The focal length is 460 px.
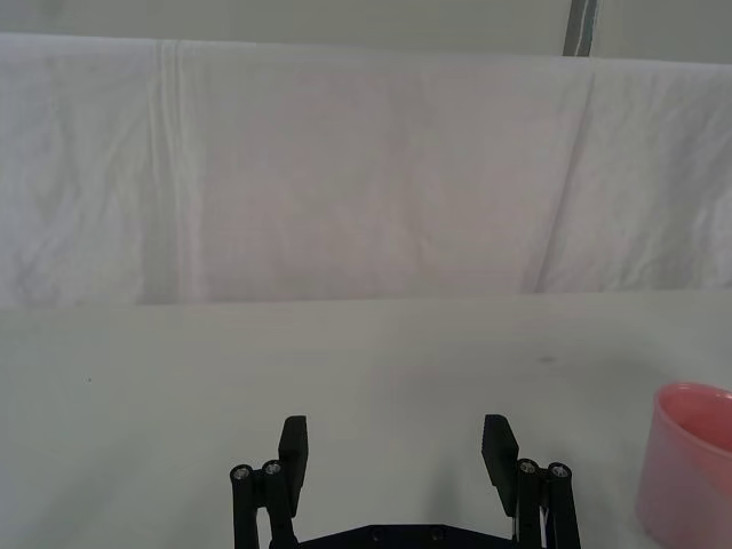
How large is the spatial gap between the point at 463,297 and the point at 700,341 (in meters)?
0.271

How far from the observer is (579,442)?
358 mm

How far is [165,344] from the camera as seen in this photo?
475mm

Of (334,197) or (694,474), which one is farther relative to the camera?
(334,197)

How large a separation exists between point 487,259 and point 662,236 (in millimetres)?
262

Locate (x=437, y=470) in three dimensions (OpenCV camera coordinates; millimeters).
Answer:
(49, 144, 331)

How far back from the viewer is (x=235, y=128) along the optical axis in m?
0.516

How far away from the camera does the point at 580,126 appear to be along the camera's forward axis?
565mm

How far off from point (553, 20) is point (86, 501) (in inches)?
28.15

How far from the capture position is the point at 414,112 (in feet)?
1.747

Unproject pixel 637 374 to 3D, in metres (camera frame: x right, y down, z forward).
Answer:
(0.264, 0.098, 0.443)

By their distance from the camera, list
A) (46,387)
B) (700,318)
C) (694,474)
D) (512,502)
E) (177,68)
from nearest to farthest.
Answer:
(512,502), (694,474), (46,387), (177,68), (700,318)

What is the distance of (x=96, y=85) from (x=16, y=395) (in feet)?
1.056

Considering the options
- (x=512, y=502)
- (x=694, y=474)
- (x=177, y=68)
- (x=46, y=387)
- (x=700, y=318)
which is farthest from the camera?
(x=700, y=318)

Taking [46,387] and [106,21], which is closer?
[46,387]

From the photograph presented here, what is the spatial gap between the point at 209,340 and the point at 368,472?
0.243m

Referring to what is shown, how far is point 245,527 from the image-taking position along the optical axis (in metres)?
0.135

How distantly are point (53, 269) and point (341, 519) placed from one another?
493mm

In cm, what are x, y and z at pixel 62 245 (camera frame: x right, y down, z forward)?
(-37.7, -3.6, 55.1)

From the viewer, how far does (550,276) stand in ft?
2.155

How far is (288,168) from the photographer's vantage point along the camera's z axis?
0.543 m

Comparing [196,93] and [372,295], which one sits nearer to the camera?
[196,93]

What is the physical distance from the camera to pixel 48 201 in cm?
52.6
